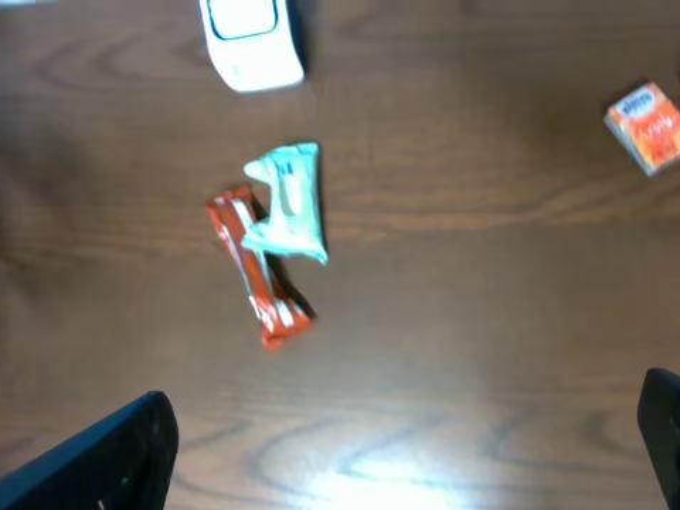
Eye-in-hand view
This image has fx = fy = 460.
Operator: As the wrist camera sees it, which direction, right or left, takes the gripper away from contact with the bar?
[A] right
[B] left
Robot: A
Operator: After spinning the image a half circle, would the small orange box at column 653, row 129 lie right or left of centre?
[A] right
[B] left
Robot: B
